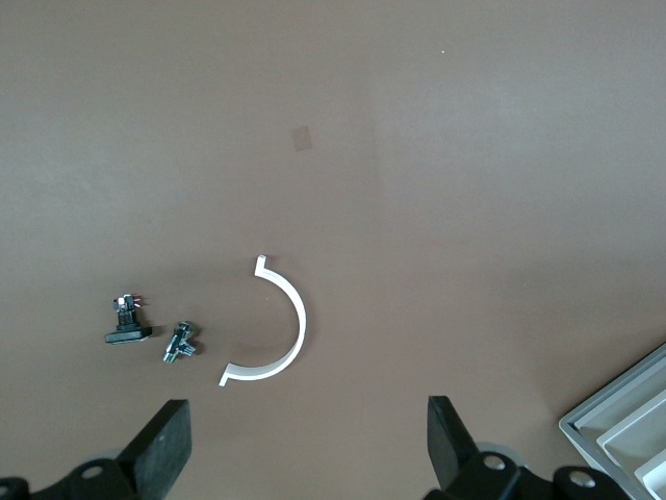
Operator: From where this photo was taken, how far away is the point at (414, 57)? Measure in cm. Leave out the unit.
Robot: 52
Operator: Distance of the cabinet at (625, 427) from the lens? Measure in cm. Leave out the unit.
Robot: 51
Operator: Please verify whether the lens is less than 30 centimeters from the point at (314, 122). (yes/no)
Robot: No
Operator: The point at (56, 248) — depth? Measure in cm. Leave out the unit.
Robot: 55
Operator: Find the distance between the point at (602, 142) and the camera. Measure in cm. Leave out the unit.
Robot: 55
